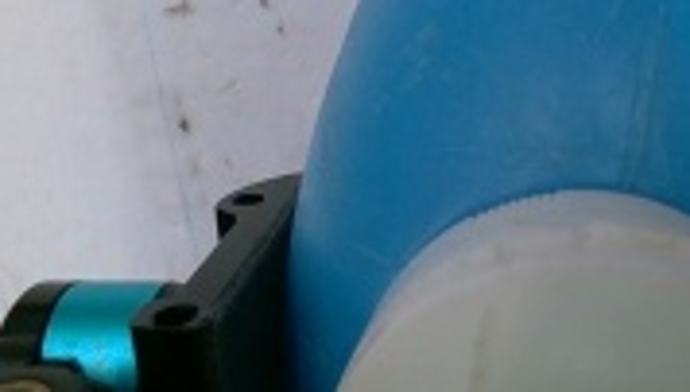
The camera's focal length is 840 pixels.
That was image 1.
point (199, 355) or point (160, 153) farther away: point (160, 153)
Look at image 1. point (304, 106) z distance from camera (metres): 0.243
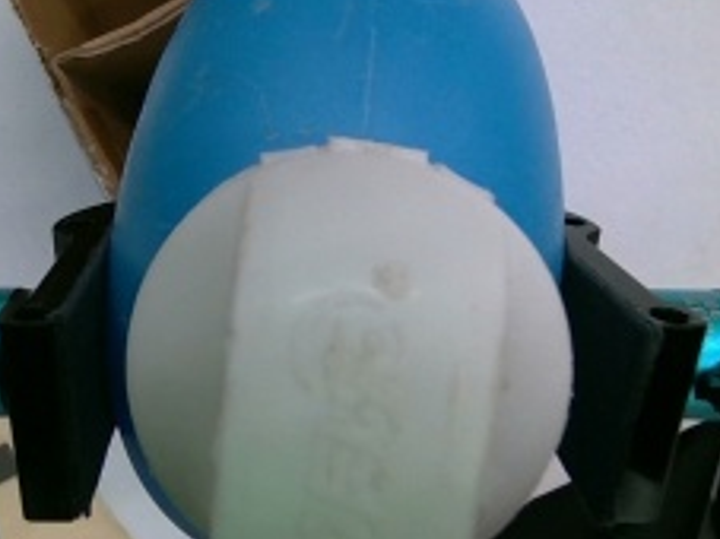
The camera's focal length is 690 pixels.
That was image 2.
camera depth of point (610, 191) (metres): 0.395
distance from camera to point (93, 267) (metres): 0.084
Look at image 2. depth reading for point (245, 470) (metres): 0.054
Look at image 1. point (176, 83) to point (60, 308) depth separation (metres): 0.159
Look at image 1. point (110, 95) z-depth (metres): 0.254
